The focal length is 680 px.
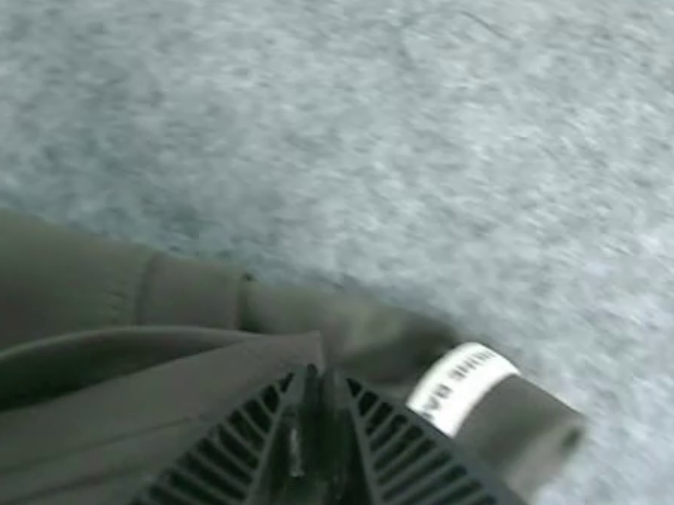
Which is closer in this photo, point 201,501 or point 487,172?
point 201,501

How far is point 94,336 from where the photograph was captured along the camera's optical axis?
137 millimetres

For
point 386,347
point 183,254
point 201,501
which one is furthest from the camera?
point 183,254

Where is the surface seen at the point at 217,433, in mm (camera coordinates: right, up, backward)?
(-18, -27, -106)

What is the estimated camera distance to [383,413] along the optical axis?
0.376 feet

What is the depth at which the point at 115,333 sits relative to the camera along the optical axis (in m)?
0.14

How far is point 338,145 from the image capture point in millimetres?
175

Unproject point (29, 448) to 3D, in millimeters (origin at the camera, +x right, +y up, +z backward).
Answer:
(-58, -37, -136)

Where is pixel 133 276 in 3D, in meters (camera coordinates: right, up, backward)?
(-0.040, -0.005, -0.139)

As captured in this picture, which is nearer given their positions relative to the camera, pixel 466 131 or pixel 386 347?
pixel 386 347

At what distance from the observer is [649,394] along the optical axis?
0.16 meters

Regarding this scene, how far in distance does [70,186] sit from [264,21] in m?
0.06

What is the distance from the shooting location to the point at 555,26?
0.18 meters

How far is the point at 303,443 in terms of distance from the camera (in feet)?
0.39

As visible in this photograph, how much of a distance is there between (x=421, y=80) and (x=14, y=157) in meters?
0.10

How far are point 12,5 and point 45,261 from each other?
80 millimetres

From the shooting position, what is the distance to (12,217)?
141 mm

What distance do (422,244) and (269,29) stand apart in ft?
0.23

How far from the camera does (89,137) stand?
17.3 cm

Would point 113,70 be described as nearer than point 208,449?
No

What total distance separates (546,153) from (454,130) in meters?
0.03

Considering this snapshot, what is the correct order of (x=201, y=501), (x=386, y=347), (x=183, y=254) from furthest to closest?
(x=183, y=254) → (x=386, y=347) → (x=201, y=501)

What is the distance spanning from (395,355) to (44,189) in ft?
0.31
